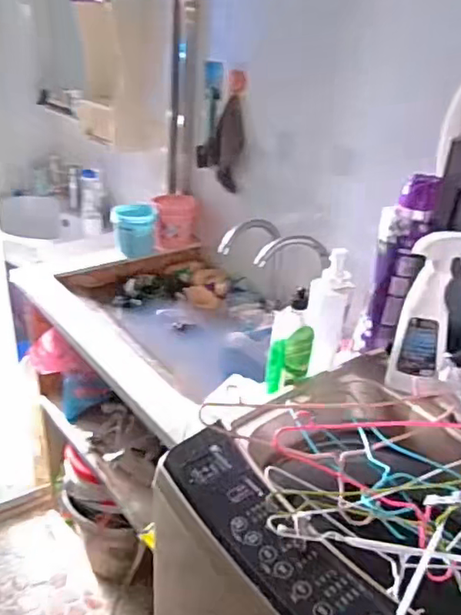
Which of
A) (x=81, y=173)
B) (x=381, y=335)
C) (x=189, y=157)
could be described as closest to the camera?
(x=381, y=335)

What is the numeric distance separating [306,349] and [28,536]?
1.227 m

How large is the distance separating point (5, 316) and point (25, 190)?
2.618 feet

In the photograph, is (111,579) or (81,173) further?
(81,173)

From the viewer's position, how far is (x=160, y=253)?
165.0 centimetres

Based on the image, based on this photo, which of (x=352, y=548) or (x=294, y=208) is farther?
(x=294, y=208)

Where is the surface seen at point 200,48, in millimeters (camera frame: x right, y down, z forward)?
(-90, -676, 1615)

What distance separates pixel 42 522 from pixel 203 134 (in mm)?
1274

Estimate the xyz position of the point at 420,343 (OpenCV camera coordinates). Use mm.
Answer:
(299, 63, 960)

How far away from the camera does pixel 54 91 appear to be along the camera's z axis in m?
2.350

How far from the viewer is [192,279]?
1.642 metres

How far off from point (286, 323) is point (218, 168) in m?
0.782

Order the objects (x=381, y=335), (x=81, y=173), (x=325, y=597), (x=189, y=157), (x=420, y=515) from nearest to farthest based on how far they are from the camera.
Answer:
(x=325, y=597), (x=420, y=515), (x=381, y=335), (x=189, y=157), (x=81, y=173)

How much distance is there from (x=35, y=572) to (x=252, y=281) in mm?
1105

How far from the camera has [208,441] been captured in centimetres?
87.7

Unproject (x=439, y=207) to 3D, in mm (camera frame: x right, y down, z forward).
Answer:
(341, -160, 1036)

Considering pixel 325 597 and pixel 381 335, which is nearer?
pixel 325 597

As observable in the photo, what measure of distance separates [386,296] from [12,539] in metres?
1.357

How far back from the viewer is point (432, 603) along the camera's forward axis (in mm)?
788

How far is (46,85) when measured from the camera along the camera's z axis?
7.705 feet

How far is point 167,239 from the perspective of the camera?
5.436 ft

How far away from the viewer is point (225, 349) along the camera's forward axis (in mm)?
1466

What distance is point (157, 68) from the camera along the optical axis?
5.704 feet
